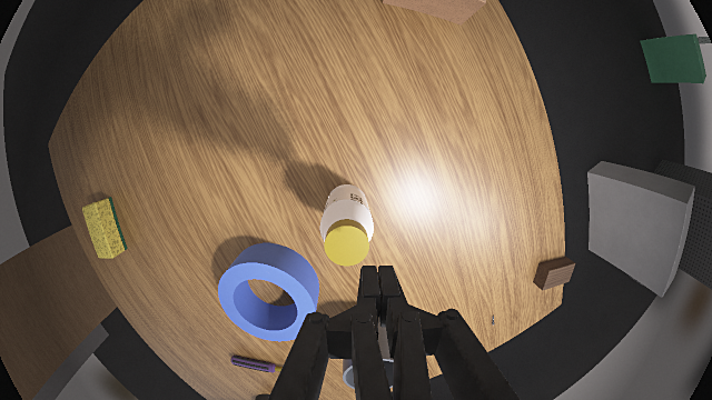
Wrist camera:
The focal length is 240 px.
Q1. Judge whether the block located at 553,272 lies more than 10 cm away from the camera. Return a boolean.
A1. true

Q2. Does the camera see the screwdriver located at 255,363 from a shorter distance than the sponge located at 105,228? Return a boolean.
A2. false

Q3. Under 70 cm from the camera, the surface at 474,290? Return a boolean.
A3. true

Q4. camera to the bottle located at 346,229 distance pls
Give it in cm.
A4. approximately 15.5 cm

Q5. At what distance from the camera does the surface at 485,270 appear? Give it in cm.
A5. approximately 29.0 cm

